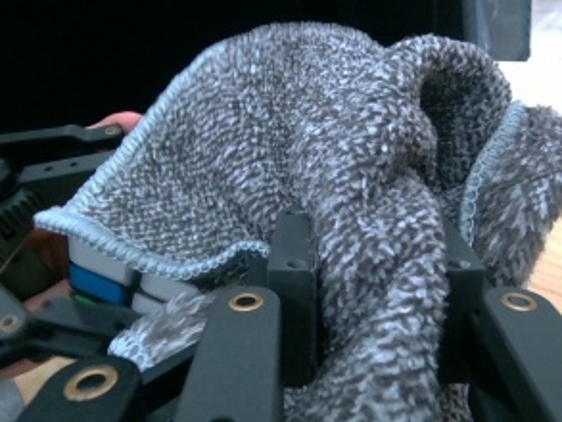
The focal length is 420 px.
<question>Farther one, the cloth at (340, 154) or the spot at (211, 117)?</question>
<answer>The spot at (211, 117)</answer>
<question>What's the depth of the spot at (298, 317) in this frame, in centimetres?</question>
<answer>7.4 cm</answer>
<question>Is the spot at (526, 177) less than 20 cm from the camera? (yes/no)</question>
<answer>Yes</answer>
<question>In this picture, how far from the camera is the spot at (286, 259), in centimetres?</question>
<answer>7.6 cm</answer>
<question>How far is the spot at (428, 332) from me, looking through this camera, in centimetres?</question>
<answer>6.7 cm</answer>
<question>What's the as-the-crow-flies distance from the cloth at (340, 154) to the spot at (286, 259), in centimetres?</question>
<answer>2.4 cm</answer>
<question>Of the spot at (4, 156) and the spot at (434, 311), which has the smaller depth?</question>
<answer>The spot at (434, 311)</answer>
